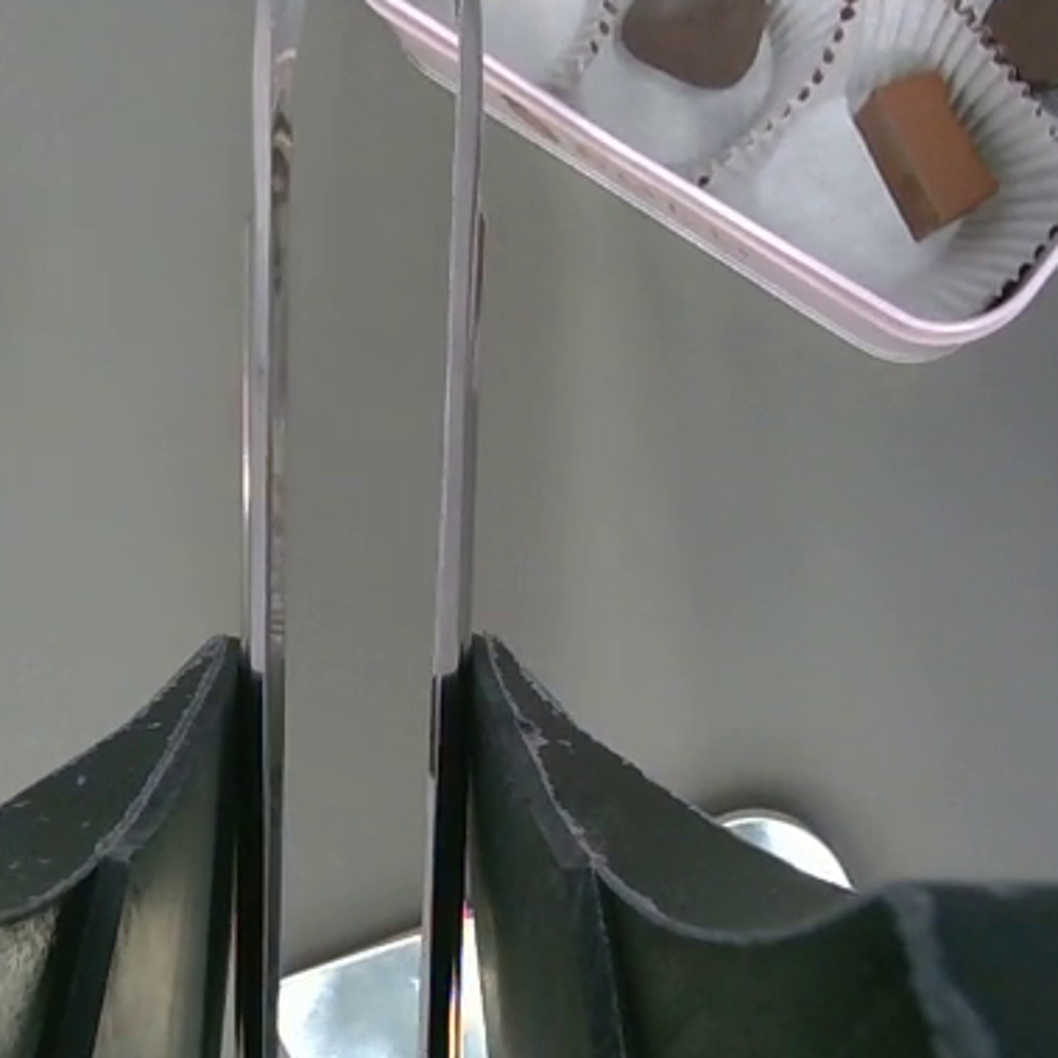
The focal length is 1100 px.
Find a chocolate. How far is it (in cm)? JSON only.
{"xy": [933, 171], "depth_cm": 25.1}
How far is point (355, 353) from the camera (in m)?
0.322
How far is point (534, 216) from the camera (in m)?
0.306
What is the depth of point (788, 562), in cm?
29.0
